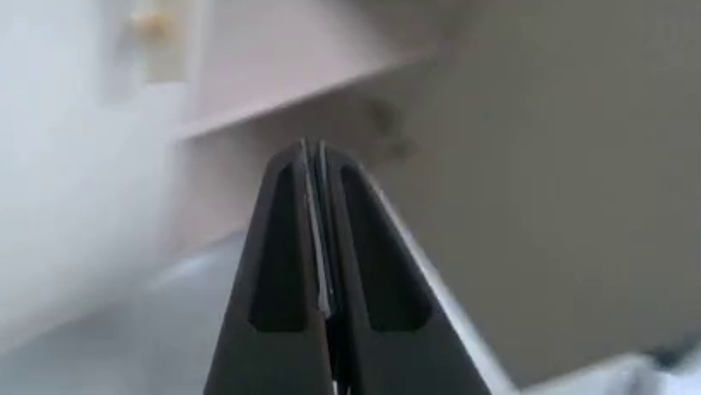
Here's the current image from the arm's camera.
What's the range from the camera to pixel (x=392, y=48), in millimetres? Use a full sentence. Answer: The z-distance from the camera to pixel (x=392, y=48) is 568 mm.
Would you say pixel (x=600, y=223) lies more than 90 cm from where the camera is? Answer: No.
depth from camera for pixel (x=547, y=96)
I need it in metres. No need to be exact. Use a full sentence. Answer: Looking through the camera, pixel (x=547, y=96) is about 0.56 m away.
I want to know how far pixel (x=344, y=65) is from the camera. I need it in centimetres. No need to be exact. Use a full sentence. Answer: In this image, the depth of pixel (x=344, y=65) is roughly 53 cm.
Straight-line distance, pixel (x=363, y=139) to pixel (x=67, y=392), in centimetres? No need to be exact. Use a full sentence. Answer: The vector from pixel (x=363, y=139) to pixel (x=67, y=392) has a length of 49 cm.
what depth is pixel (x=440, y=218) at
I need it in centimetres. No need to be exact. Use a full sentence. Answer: The distance between the lens and pixel (x=440, y=218) is 74 cm.
